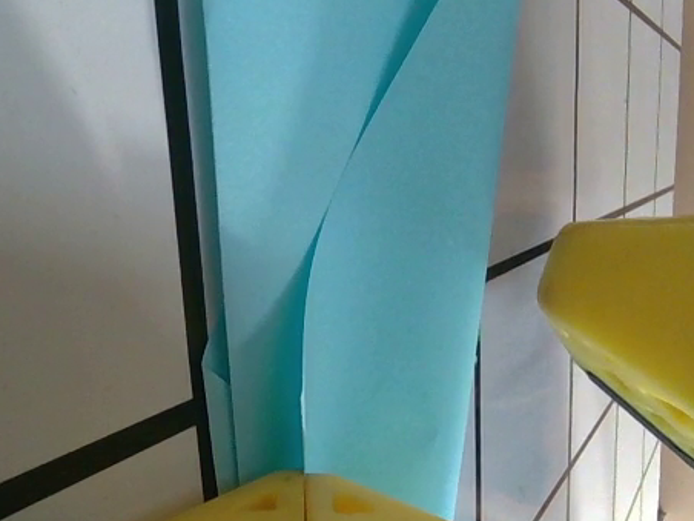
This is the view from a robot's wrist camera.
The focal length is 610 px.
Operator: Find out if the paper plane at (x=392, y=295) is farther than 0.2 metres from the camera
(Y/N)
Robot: N
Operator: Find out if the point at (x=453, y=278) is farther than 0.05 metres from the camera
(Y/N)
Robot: Y
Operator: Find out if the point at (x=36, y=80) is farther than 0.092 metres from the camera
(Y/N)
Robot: N
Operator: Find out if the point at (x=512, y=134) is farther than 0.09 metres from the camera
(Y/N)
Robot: Y
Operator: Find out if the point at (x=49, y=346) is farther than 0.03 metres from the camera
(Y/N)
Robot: Y
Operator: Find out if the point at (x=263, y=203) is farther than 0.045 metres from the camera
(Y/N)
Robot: Y
